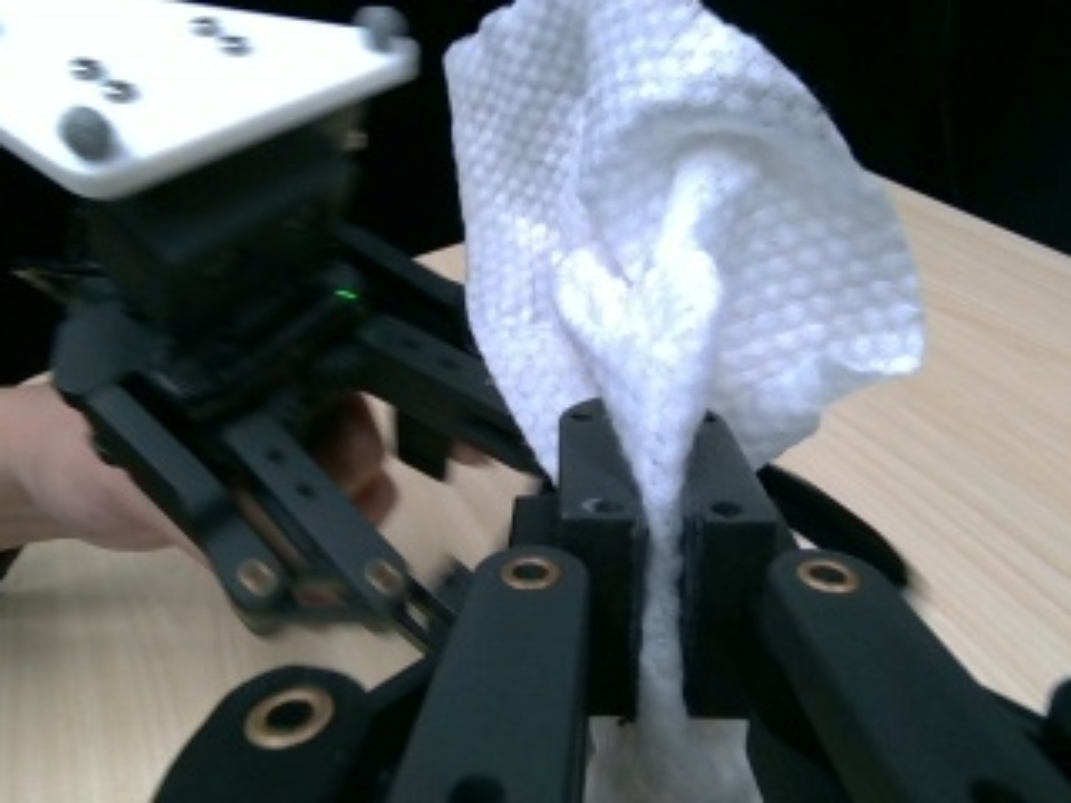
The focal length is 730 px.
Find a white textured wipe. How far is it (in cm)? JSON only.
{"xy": [694, 276], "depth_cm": 9.2}
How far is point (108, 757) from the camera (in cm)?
24.3
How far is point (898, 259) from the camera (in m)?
0.101
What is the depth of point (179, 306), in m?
0.143
